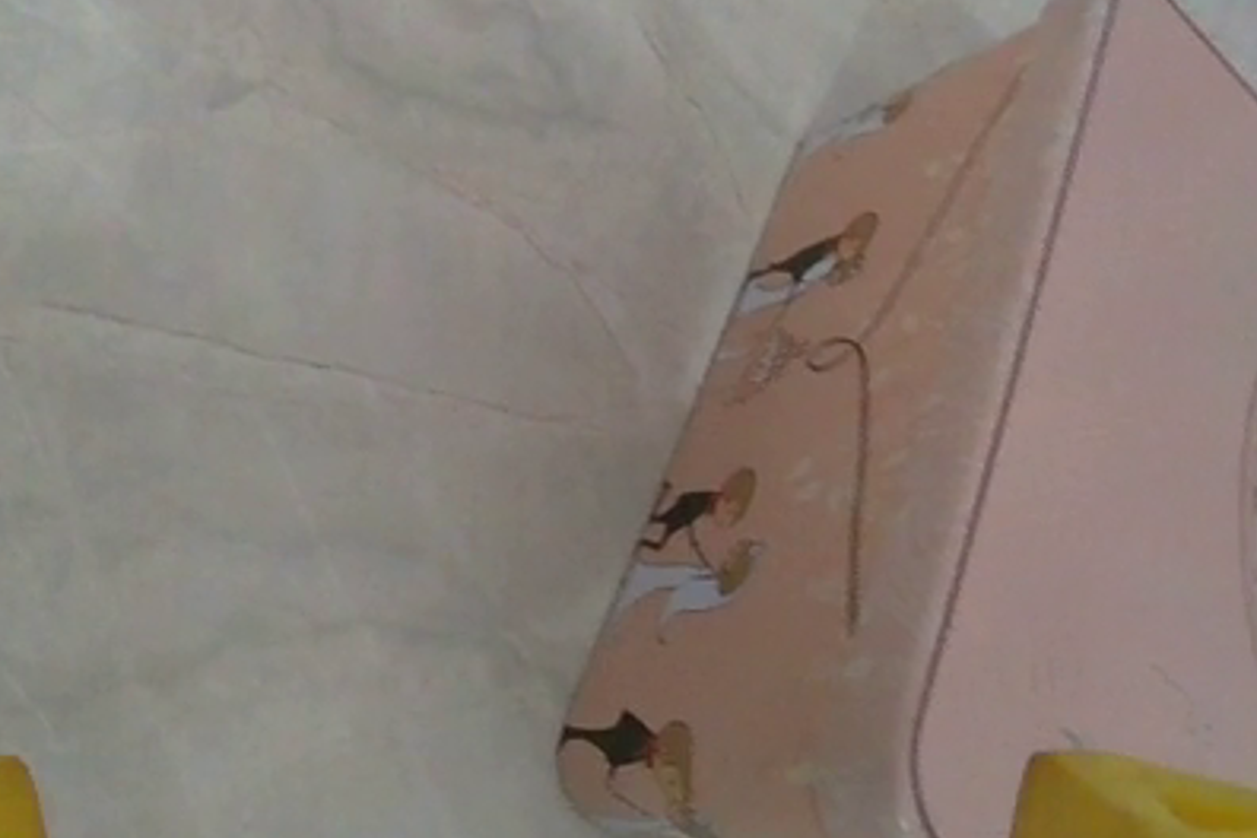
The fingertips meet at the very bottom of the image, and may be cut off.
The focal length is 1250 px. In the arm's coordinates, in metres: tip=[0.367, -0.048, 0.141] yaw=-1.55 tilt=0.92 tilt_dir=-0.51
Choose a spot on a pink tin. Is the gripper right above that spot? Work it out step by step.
Pink tin: at (1106, 477)
Where the gripper would land: (83, 784)
Gap right in the image ~ 0.131 m
Gap up in the image ~ 0.045 m
Image right, in the arm's axes = (cos(yaw), sin(yaw)) = (cos(-1.55), sin(-1.55)) = (0.021, -1.000)
Image up, in the arm's axes = (-sin(yaw), cos(yaw)) = (1.000, 0.021)
Move = gap right * image right + gap up * image up = 0.131 * (0.021, -1.000) + 0.045 * (1.000, 0.021) = (0.048, -0.130) m
New position = tip + move = (0.367, -0.048) + (0.048, -0.130) = (0.415, -0.178) m
Length of the move = sqrt(0.048**2 + (-0.130)**2) = 0.139 m
Lined up (within 0.02 m)? 0.139 >= 0.02, so no
